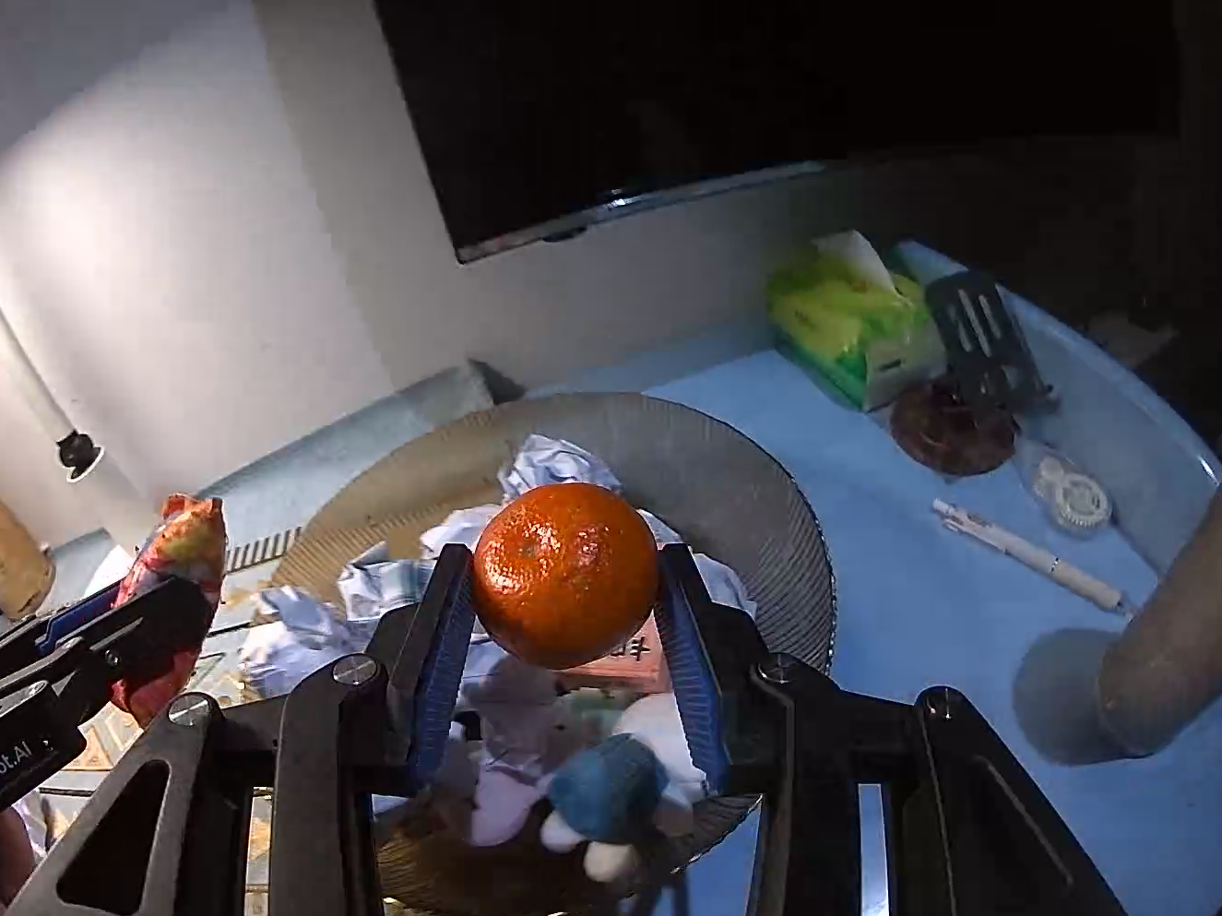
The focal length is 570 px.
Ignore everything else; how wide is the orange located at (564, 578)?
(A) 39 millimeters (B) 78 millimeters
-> (A)
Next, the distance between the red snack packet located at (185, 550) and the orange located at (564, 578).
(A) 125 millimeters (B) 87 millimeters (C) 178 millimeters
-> (A)
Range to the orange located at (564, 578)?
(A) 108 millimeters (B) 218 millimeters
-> (A)
